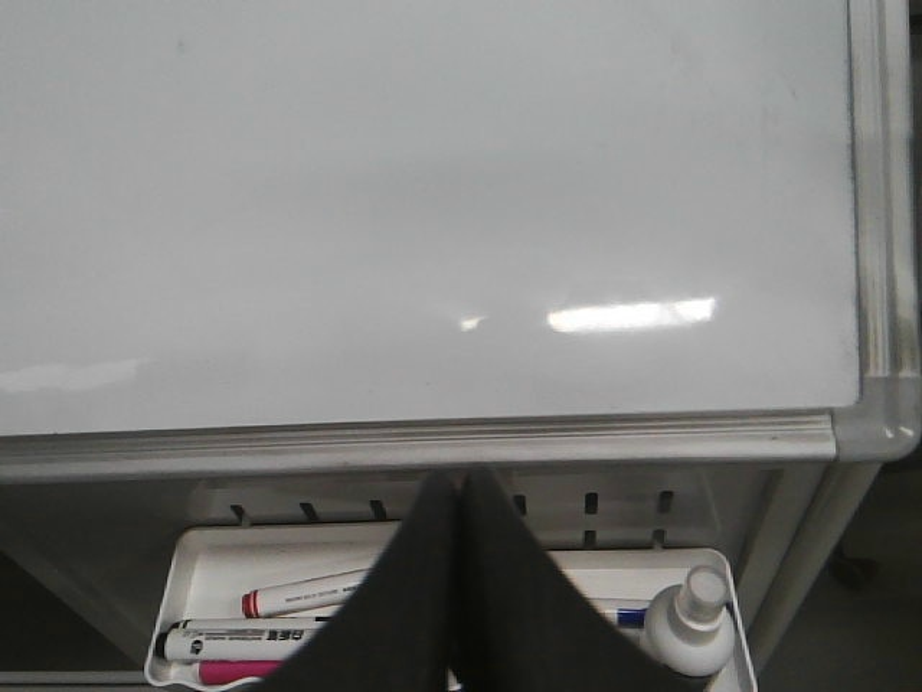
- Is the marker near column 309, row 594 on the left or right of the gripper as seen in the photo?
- left
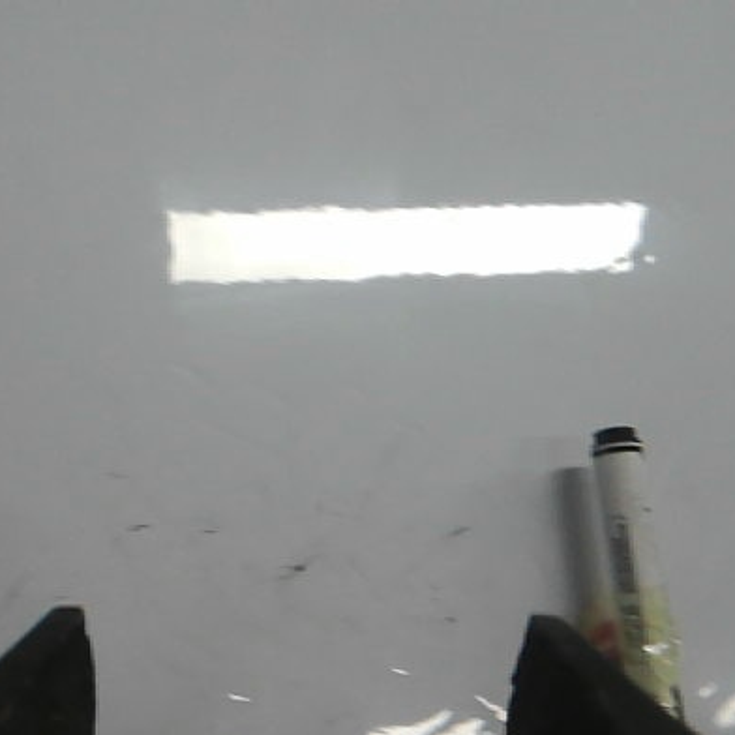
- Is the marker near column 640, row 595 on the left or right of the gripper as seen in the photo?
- right
